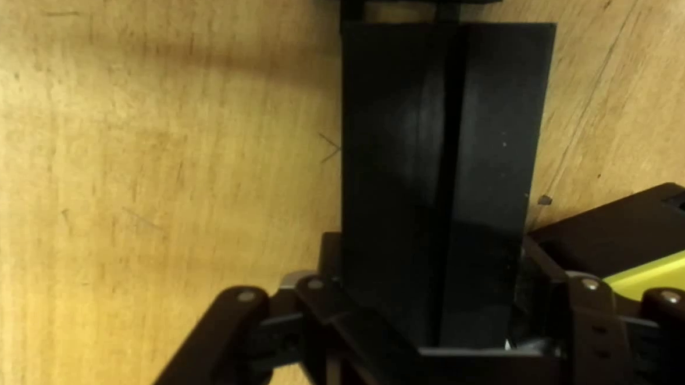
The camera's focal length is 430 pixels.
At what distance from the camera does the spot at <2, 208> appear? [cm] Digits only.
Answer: 17.3
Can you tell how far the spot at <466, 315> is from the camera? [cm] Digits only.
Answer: 15.8
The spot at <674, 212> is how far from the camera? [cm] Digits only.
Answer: 16.6
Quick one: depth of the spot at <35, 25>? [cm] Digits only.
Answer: 15.1
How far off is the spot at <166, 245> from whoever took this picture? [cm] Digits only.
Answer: 18.2
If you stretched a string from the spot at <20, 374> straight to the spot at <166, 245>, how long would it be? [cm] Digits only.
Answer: 10.0
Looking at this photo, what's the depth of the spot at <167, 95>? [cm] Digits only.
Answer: 16.1
